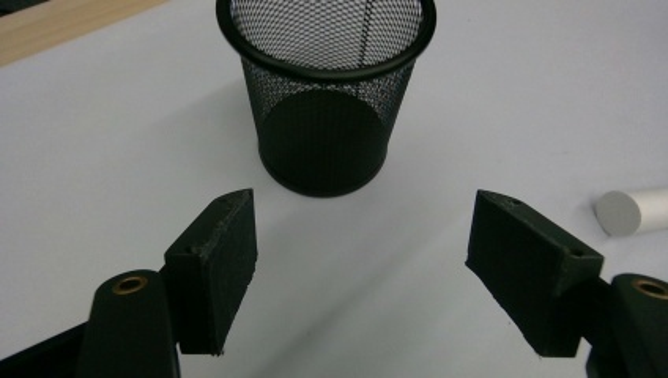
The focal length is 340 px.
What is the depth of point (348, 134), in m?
0.161
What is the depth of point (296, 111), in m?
0.147
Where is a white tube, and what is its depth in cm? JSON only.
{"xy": [632, 211], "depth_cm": 18.9}
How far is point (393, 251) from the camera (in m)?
0.196
